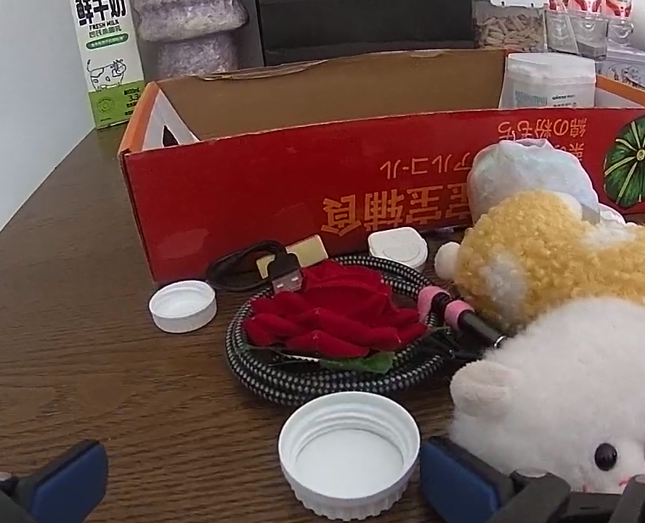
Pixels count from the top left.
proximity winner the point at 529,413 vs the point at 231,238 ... the point at 529,413
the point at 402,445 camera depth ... 0.15 m
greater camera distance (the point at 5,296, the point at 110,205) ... the point at 110,205
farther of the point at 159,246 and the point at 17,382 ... the point at 159,246
